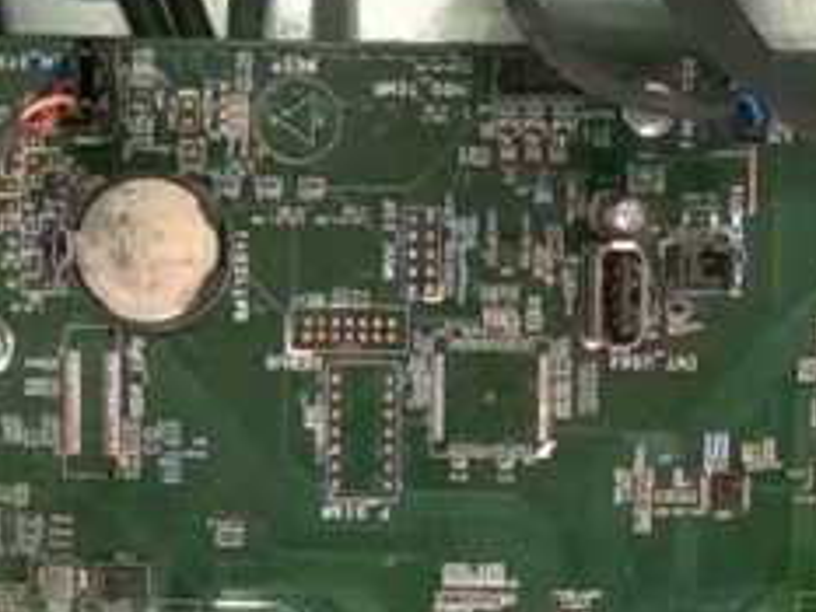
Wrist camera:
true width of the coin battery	0.9in.
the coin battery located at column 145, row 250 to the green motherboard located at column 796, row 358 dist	3.7in.
